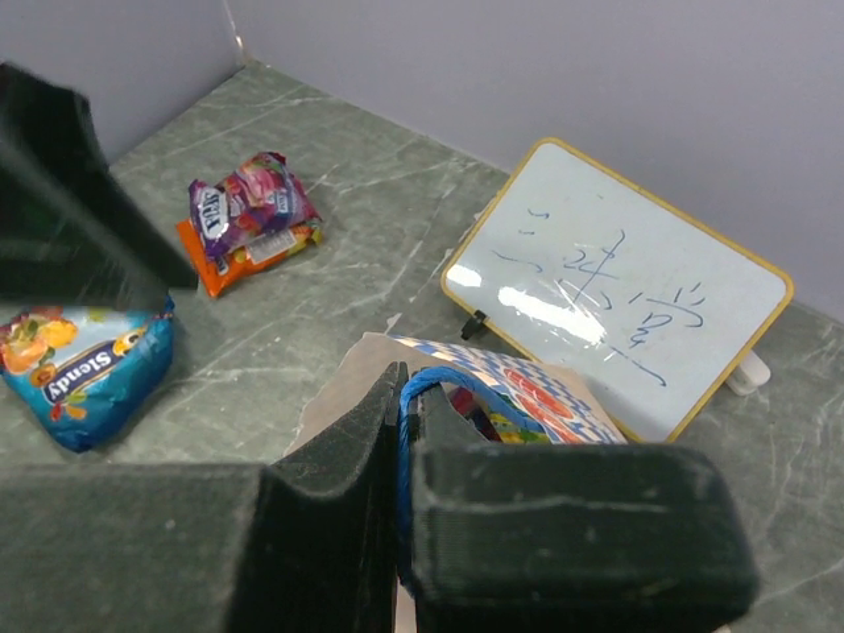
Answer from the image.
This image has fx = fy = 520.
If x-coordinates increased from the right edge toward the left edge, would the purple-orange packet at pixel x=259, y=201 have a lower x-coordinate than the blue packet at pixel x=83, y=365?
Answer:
yes
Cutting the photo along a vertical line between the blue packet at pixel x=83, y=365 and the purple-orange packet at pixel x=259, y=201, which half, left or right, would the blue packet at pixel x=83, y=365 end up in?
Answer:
left
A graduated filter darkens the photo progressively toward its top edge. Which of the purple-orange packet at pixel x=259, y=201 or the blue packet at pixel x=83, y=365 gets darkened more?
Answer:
the purple-orange packet
